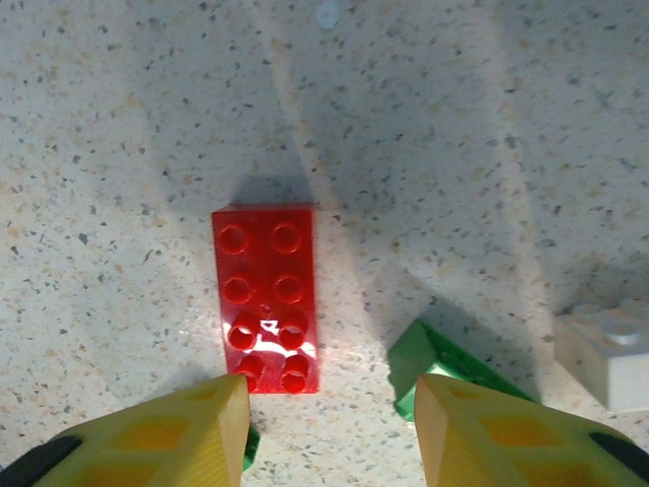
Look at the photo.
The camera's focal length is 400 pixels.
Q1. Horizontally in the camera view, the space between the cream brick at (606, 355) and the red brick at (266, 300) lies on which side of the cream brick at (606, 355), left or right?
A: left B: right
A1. A

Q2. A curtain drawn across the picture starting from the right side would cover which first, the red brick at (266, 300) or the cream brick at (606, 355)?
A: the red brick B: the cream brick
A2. B

